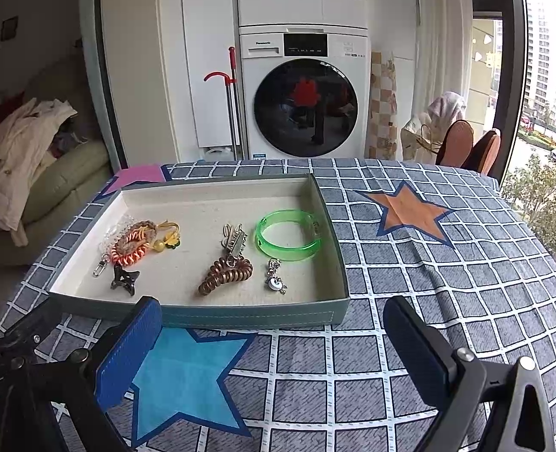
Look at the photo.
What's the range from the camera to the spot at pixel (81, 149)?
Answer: 86 centimetres
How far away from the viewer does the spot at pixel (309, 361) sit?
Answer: 18 centimetres
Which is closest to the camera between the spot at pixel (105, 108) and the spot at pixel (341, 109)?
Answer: the spot at pixel (105, 108)
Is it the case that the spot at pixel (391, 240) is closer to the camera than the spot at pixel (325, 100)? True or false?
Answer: true
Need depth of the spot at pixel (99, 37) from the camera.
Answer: 67 centimetres
